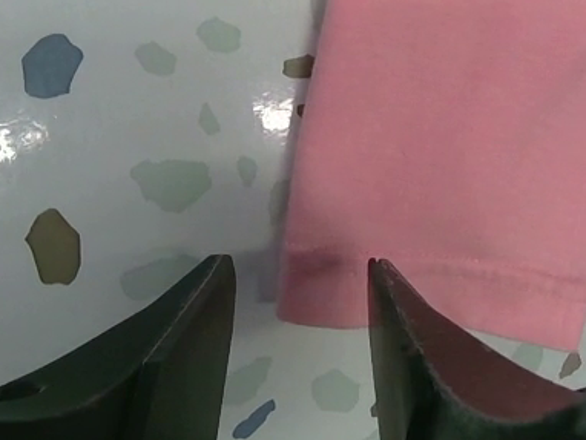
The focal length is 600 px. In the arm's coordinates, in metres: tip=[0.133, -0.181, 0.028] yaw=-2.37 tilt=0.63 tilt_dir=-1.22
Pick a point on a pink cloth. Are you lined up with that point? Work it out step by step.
Pink cloth: at (559, 108)
Going straight down, the gripper lands at: (281, 240)
Gap right in the picture ≈ 0.085 m
Gap up in the picture ≈ 0.034 m
Picture right, in the arm's axes = (cos(yaw), sin(yaw)) = (cos(-2.37), sin(-2.37)) = (-0.717, -0.697)
Picture up, in the arm's axes = (-sin(yaw), cos(yaw)) = (0.697, -0.717)
Move = gap right · picture right + gap up · picture up = 0.085 · (-0.717, -0.697) + 0.034 · (0.697, -0.717) = (-0.037, -0.084) m
Target = tip + move = (0.133, -0.181) + (-0.037, -0.084) = (0.096, -0.265) m
Distance to move = √((-0.037)² + (-0.084)²) = 0.092 m
Lined up (within 0.02 m)? 0.092 ≥ 0.02, so no
